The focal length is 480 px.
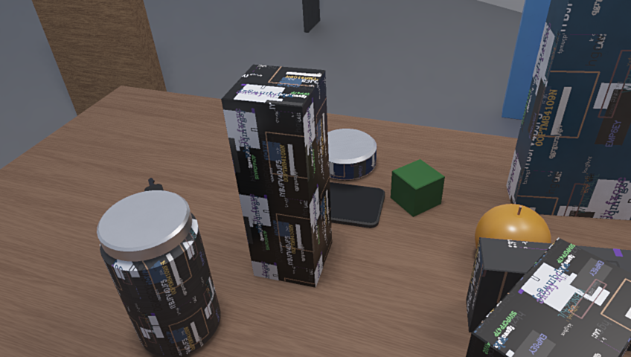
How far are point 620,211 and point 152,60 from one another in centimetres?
207.1

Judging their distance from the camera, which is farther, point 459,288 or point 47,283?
point 47,283

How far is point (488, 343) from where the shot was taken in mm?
250

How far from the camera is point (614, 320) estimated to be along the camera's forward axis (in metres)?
0.26

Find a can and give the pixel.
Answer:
[350,154]

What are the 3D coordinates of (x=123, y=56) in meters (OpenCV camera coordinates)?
(-0.870, -0.553, 2.195)

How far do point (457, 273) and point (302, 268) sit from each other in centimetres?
16.6

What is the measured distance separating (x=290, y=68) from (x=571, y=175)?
34.0cm

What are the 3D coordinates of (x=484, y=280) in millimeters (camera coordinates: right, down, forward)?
(144, 87, 411)

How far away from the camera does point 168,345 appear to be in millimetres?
433

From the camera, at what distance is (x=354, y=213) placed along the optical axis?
58.7 cm

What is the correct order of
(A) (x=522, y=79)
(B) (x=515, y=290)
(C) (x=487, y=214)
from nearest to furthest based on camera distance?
1. (B) (x=515, y=290)
2. (C) (x=487, y=214)
3. (A) (x=522, y=79)

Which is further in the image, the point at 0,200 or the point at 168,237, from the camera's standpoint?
the point at 0,200

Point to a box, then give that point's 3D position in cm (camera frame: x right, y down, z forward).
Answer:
[282, 169], at (-2.9, -0.8, 42.2)

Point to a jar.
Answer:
[161, 271]

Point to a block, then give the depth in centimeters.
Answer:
(417, 187), 56.1 centimeters

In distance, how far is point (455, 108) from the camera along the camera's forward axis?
2.52 metres

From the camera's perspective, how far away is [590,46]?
453mm

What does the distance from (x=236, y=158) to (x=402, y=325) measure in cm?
22.5

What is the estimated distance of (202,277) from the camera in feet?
1.38

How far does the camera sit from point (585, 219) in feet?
1.87
